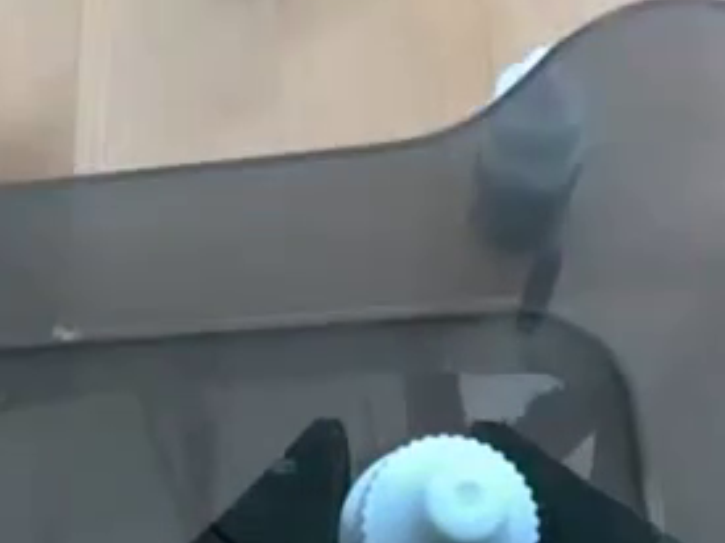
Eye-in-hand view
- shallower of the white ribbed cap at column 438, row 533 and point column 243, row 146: the white ribbed cap at column 438, row 533
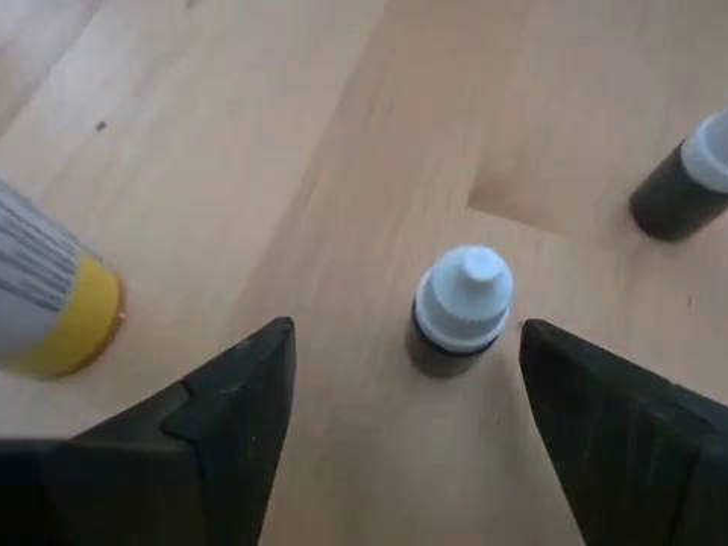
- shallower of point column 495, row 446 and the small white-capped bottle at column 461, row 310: the small white-capped bottle at column 461, row 310
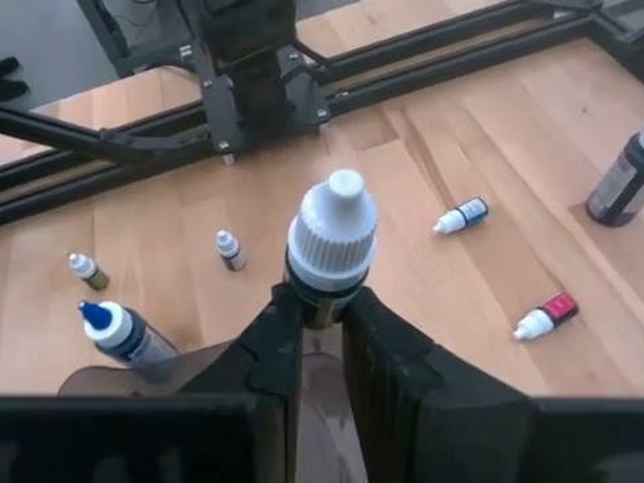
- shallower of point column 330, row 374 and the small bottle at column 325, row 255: the small bottle at column 325, row 255
